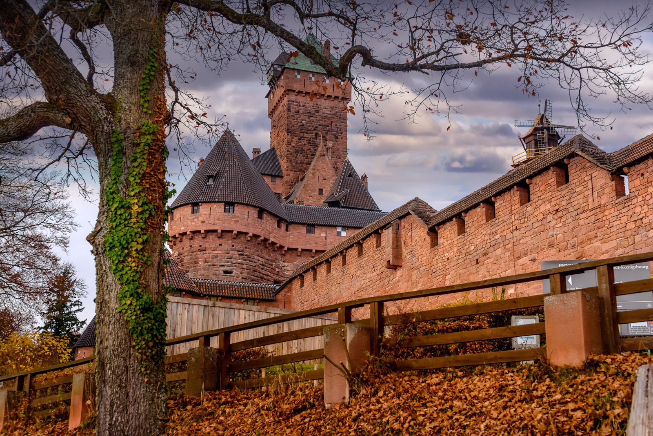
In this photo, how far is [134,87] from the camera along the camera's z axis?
7.11 metres

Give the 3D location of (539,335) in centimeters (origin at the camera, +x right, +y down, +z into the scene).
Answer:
(224, 123, 655)

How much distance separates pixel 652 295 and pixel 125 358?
5.84 metres

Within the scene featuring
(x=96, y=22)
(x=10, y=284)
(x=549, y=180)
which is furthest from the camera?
(x=10, y=284)

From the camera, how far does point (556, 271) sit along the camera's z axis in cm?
473

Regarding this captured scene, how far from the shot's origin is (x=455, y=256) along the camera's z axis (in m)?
16.9

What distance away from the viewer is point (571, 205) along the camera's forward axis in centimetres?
1348

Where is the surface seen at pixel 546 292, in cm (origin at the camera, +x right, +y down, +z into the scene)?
(367, 124, 1044)

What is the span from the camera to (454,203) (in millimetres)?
17578

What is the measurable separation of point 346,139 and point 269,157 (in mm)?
6441

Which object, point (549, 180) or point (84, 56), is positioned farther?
point (549, 180)

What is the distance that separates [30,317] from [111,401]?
804 inches

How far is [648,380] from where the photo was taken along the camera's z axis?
3234mm

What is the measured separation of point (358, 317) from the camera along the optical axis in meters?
19.9

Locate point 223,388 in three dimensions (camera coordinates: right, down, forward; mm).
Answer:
(-1187, 1959, 7168)

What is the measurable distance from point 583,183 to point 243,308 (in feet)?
26.7

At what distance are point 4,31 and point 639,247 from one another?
35.8ft

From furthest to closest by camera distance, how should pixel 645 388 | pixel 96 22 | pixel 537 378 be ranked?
pixel 96 22, pixel 537 378, pixel 645 388

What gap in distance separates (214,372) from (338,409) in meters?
2.25

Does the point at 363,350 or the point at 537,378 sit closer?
the point at 537,378

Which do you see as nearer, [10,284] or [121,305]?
[121,305]

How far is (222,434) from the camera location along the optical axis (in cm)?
590

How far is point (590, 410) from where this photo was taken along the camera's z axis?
3920 millimetres
